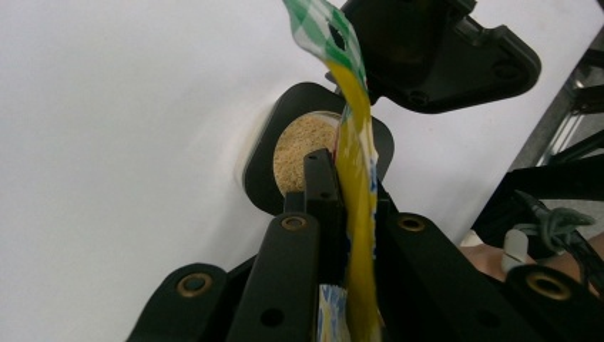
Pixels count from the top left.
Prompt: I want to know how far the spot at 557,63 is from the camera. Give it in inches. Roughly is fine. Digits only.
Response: 13

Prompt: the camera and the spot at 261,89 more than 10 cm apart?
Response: yes

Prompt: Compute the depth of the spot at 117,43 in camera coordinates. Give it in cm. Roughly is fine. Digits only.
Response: 21

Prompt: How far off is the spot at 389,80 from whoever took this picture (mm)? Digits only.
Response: 159

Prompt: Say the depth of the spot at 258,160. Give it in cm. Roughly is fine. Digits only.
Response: 16

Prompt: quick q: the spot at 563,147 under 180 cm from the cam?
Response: yes

